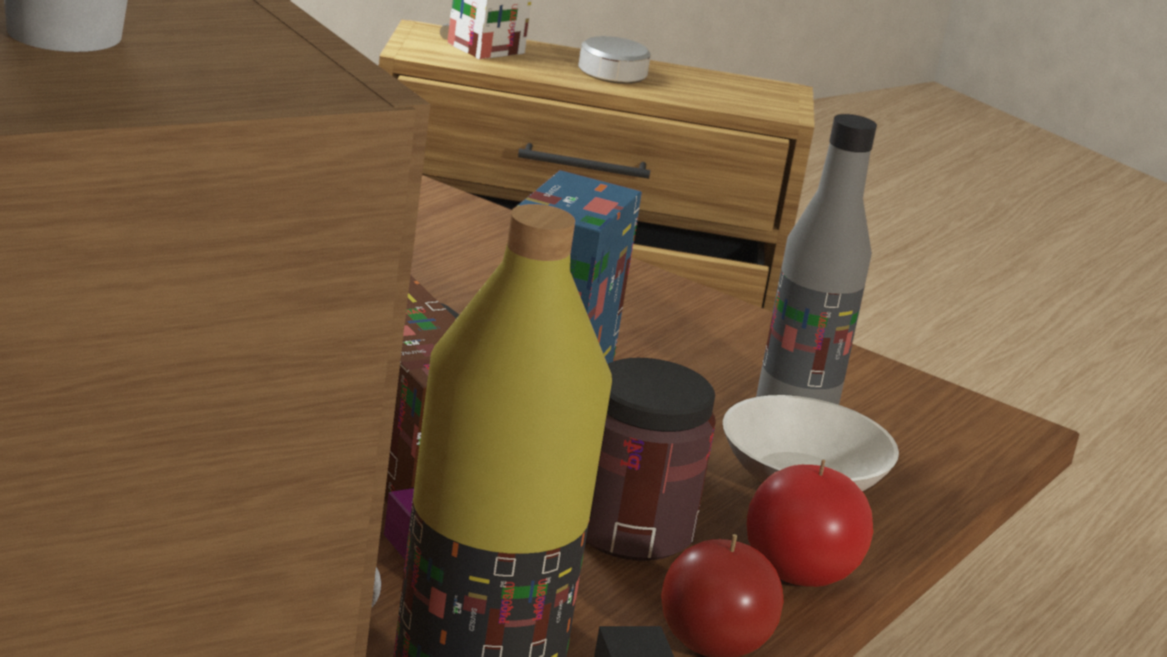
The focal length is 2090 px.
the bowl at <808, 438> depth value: 1.47 m
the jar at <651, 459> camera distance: 1.27 m
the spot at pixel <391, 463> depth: 1.32 m
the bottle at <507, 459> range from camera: 0.97 m
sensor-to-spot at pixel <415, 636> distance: 1.03 m
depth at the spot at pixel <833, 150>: 1.43 m
